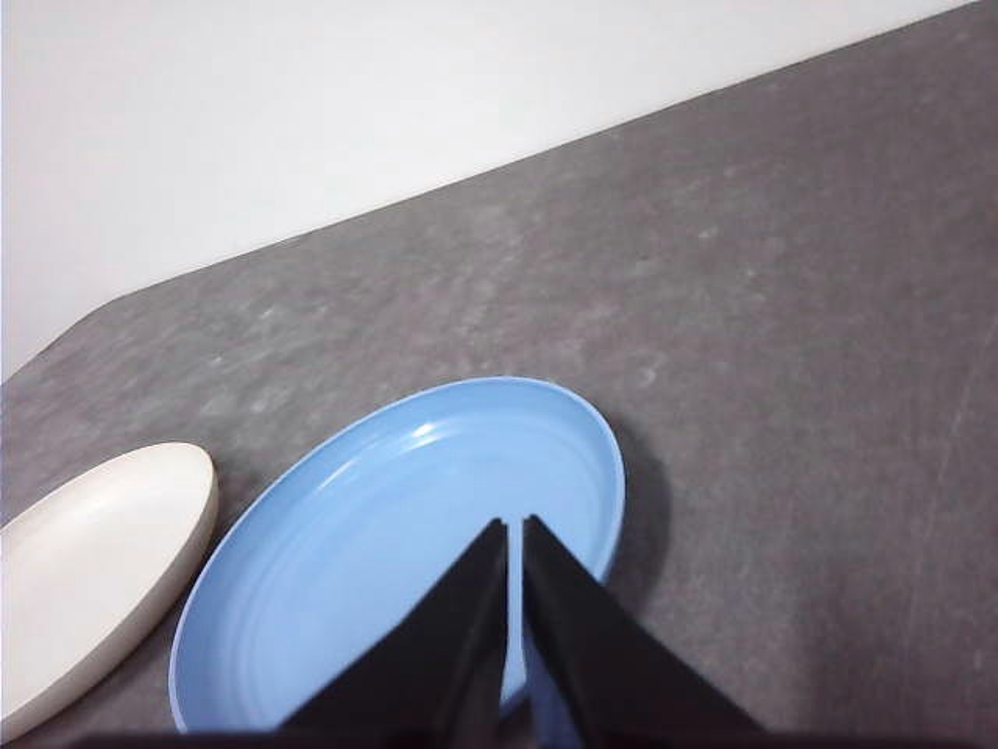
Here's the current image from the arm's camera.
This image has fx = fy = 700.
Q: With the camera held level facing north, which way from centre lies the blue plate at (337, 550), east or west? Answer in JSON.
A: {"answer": "west"}
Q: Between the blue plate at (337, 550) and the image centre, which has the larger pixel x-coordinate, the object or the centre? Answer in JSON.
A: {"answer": "the centre"}
